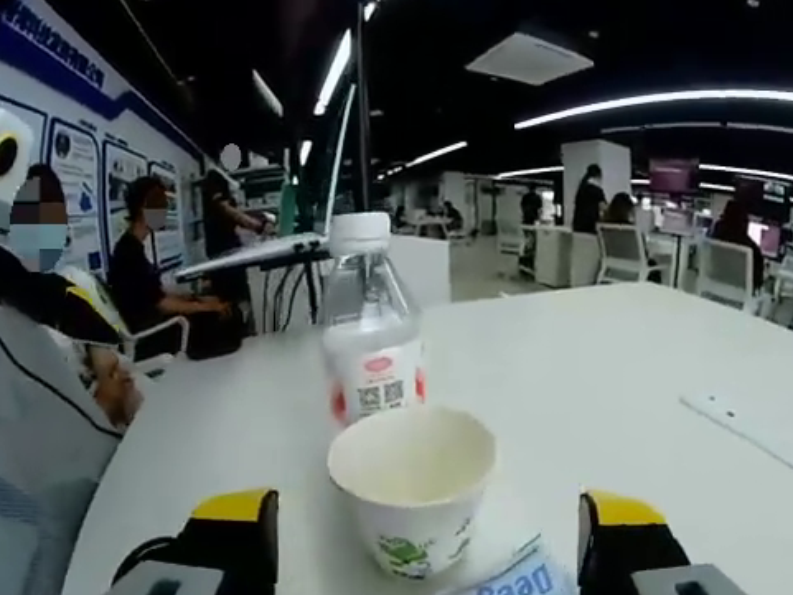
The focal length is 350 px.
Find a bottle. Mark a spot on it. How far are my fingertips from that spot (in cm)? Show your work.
Where the fingertips would meet: pixel (452, 485), depth ≈ 12.8 cm
Bottle: pixel (370, 342), depth ≈ 17.0 cm
Forward = object depth - fingertip depth = 17.0 - 12.8 = 4.2 cm
Right of the fingertips ≈ -3.7 cm
Down from the fingertips ≈ -5.6 cm
Straight-line distance = √(forward² + right² + down²) = √(4.2² + (-3.7)² + (-5.6)²) = 7.9 cm
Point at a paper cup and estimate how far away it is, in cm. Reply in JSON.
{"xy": [414, 465], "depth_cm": 14.5}
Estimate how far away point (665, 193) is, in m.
2.573
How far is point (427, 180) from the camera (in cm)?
524.4
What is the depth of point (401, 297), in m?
0.180
